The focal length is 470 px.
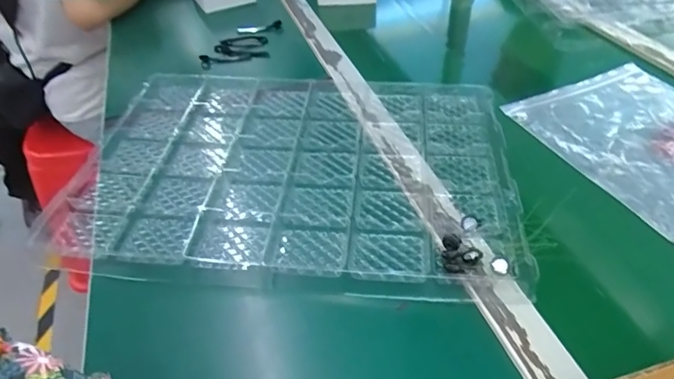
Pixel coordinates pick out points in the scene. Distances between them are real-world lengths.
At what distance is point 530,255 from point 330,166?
0.735 feet

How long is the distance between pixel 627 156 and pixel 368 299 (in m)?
0.354

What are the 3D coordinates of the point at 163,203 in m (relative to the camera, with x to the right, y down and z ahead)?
(-0.176, 0.014, 0.478)

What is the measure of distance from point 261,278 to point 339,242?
0.077m

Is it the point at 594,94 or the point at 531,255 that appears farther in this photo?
the point at 594,94

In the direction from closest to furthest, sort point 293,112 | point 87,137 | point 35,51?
point 293,112, point 35,51, point 87,137

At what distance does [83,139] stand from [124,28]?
1.167 ft

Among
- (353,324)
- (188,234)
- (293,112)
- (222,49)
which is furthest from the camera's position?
(222,49)

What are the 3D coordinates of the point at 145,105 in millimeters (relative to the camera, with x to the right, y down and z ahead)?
(-247, -109, 607)

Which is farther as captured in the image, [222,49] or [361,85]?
[222,49]

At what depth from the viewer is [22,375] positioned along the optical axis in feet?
0.864

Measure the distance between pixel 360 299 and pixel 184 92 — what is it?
0.406m

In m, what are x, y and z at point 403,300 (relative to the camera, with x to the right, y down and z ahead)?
(0.054, 0.090, 0.382)

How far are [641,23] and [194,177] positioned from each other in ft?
2.575

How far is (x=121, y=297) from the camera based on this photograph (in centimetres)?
40.6

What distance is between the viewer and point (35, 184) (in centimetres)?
116.1

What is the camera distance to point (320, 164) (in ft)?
1.698

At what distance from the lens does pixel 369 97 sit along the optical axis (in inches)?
23.67

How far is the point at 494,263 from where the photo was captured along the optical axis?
39.3 cm

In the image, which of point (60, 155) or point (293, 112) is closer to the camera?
point (293, 112)

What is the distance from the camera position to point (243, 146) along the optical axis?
0.539 m

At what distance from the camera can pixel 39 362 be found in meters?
0.276

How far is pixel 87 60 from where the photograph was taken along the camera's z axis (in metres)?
0.974
